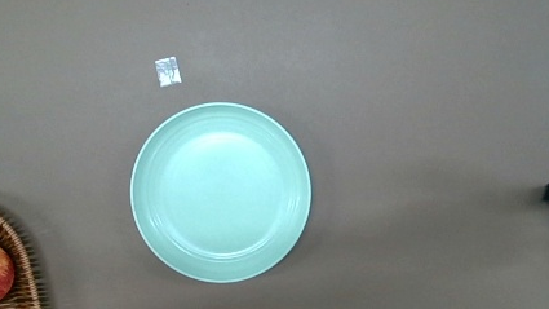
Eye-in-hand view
[request] In terms of width, is the pale mint-green plate located at (220, 191) larger than 110 mm?
(A) No
(B) Yes
[reply] B
[request] Compared with the small scrap, is the brown wicker basket located at (22, 274) further right or left in the photo?
(A) left
(B) right
[reply] A
[request] The brown wicker basket located at (22, 274) stays put; if you carried the pale mint-green plate located at (220, 191) there, would you move it right or left across the image?
(A) right
(B) left
[reply] B
